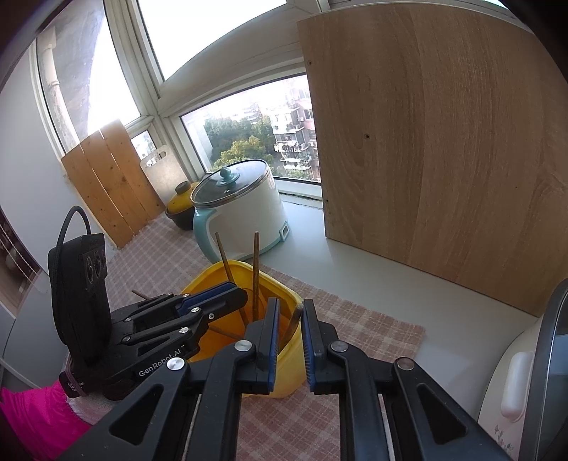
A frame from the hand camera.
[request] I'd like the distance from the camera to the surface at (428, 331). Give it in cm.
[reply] 24.9 cm
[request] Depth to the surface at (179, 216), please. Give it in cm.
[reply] 55.8 cm
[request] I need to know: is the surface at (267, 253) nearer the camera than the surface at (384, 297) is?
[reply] No
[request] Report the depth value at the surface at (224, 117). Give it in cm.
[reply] 57.6 cm
